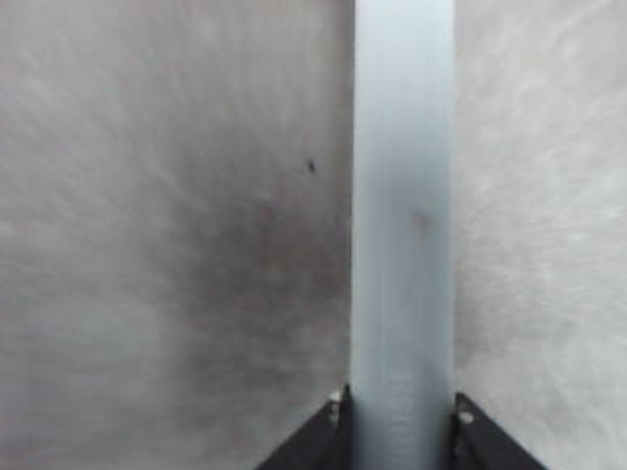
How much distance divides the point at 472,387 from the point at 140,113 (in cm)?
15.4

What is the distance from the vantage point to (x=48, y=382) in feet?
0.776

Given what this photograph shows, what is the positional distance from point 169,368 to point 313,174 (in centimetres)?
8.6

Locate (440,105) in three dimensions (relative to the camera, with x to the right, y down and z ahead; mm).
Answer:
(21, -21, 119)

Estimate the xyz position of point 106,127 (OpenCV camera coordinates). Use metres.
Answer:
(-0.073, -0.038, 0.272)

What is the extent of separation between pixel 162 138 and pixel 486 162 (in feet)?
0.399

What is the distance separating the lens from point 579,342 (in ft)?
0.839

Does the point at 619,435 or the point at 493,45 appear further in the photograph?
the point at 493,45

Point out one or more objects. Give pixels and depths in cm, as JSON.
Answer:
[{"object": "cup brush", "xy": [401, 207], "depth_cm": 11.7}]

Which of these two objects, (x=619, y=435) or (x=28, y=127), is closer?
(x=619, y=435)

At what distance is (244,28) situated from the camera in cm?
29.5

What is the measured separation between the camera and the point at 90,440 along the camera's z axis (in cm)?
23.0

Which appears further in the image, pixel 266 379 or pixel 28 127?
pixel 28 127

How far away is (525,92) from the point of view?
0.973 feet

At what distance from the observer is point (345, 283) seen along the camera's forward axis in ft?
0.843

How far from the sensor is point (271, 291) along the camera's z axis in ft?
0.832

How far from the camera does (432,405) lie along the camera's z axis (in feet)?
0.379
